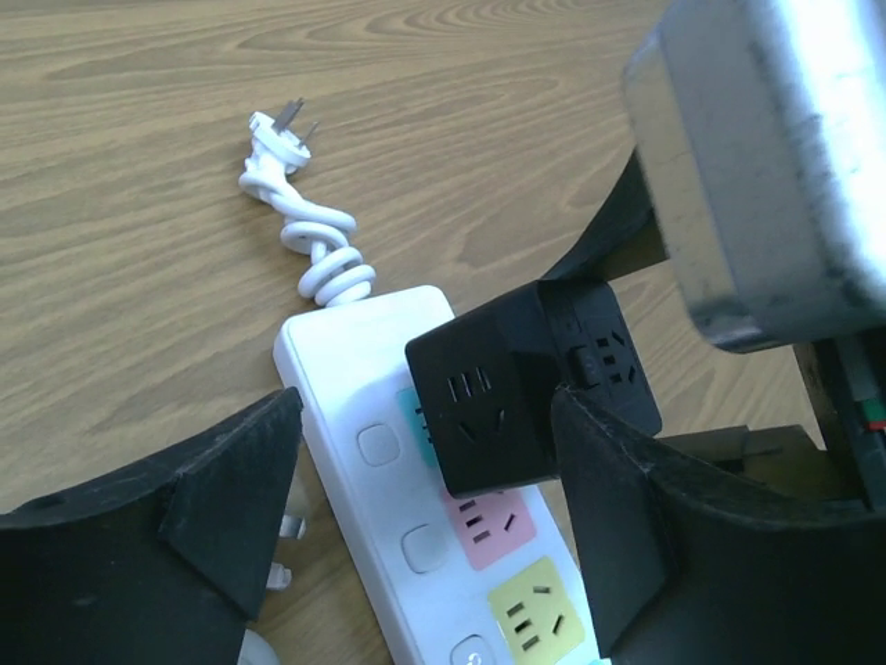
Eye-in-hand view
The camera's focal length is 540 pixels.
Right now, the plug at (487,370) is 3 cm from the gripper tips.
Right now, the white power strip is 9 cm from the gripper tips.
